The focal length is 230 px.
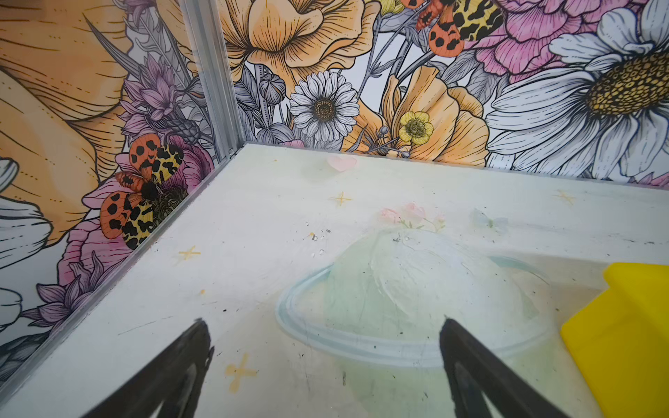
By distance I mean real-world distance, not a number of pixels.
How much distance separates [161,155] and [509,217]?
0.49m

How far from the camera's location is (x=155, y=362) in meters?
0.07

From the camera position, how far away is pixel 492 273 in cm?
24.6

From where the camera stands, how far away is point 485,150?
0.42m

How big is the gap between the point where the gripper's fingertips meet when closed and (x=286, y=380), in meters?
0.11

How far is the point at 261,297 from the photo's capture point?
22.3 centimetres

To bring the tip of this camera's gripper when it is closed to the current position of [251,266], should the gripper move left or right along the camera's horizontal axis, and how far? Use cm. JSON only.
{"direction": "left", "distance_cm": 8.0}

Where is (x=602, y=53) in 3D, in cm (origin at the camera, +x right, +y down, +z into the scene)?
(37.1, -18.7, 31.5)

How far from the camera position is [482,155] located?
42.9cm

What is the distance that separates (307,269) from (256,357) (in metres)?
0.09

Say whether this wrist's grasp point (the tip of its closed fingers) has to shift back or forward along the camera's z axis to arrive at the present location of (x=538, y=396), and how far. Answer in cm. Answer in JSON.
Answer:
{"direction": "back", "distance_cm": 3.4}

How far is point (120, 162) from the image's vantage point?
287 mm

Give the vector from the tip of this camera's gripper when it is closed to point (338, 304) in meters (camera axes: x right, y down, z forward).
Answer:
(0.011, 0.038, 0.126)

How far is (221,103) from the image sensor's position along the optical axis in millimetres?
439

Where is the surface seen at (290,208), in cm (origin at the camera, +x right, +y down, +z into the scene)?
(-5.1, 0.8, 32.1)

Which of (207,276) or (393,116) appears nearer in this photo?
(207,276)

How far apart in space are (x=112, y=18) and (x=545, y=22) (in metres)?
0.53

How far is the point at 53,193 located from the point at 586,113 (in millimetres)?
687

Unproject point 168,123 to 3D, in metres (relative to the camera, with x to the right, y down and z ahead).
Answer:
(-0.237, -0.109, 0.349)

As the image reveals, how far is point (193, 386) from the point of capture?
0.08 metres

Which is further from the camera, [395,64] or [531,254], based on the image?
[395,64]

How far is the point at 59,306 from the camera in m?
0.24

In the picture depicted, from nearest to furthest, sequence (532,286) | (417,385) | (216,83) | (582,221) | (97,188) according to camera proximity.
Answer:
1. (417,385)
2. (532,286)
3. (97,188)
4. (582,221)
5. (216,83)

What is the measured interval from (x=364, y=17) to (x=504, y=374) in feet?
1.34

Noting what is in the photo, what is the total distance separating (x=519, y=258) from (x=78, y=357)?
16.52 inches

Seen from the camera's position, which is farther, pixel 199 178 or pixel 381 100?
pixel 199 178

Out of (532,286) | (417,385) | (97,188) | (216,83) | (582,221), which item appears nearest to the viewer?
(417,385)
